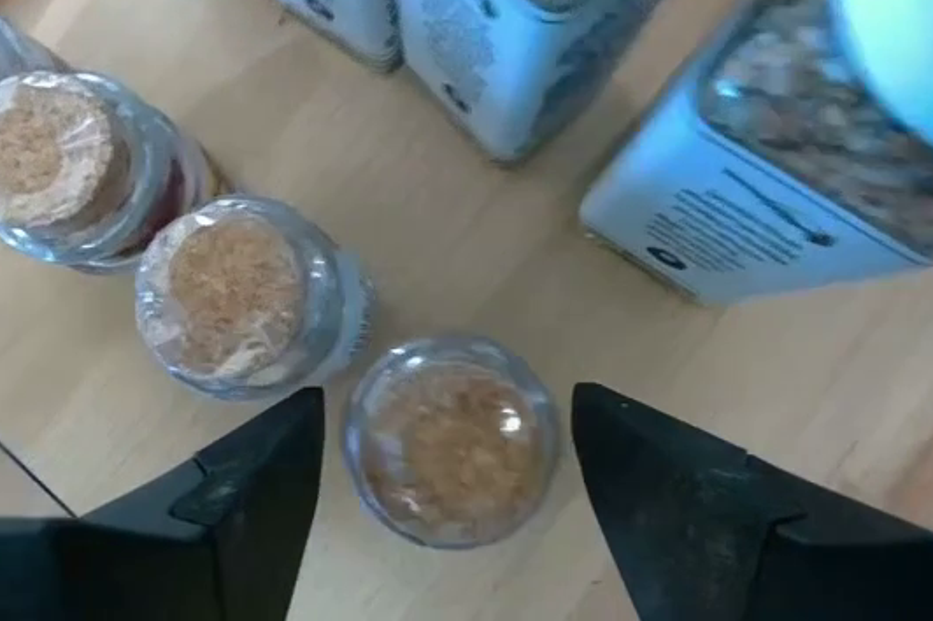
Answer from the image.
- Is the gap between the fingertips and the toppled jar at pixel (253,295) smaller than 6 cm? Answer yes or no.
= yes
- Lateral offset, tool tip to the lid at pixel (891,23)? Use cm. A rough figure will do.
= 4 to the right
- Needed: the hand-frame displacement taking the fingertips to the cork-lidded jar at pixel (81,169). Use cm. A rough figure will do.
= 7 to the left; 4 up; 1 forward
- In the wrist-mounted camera's frame, is an up or a down shift needed to point at the lid at pixel (891,23)?
= up
